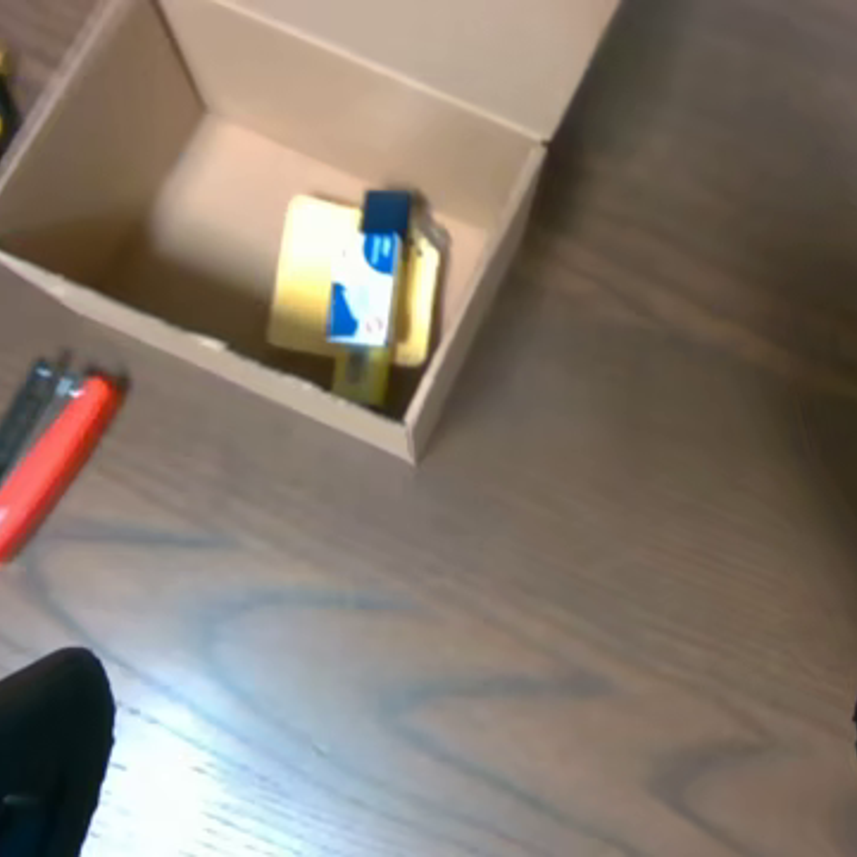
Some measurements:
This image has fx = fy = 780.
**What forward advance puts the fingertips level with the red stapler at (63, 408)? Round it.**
0.27 metres

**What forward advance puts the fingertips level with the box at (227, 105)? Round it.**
0.37 metres

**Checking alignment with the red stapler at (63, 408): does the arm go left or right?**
left

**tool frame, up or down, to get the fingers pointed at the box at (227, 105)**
up

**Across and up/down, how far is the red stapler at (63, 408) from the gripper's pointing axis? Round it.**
left by 0.20 metres and down by 0.07 metres

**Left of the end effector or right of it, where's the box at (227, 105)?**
left

